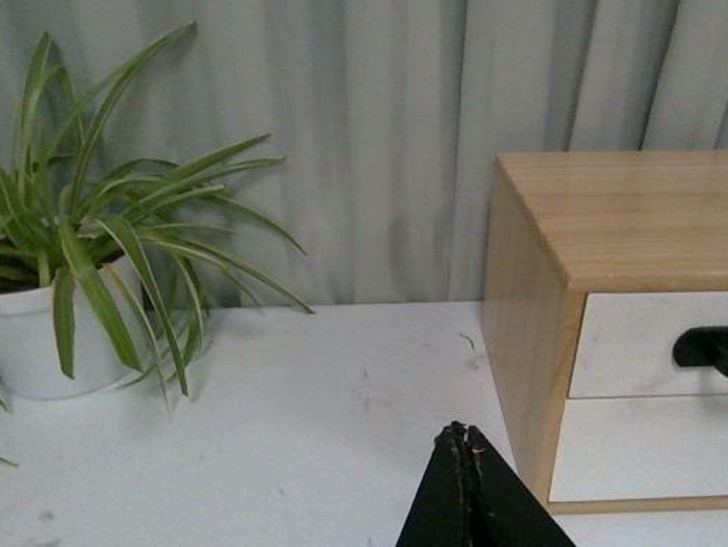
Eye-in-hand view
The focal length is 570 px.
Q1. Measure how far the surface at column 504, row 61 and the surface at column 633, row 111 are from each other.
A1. approximately 15.0 cm

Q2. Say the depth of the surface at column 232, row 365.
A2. approximately 59.2 cm

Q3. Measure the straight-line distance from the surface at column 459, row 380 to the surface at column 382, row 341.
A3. approximately 10.3 cm

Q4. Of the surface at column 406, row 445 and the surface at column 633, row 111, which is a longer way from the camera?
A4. the surface at column 633, row 111

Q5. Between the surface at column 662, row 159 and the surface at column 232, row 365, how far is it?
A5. approximately 46.2 cm

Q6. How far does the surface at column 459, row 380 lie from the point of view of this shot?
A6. approximately 55.9 cm

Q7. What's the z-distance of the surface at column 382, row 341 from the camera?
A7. approximately 62.2 cm

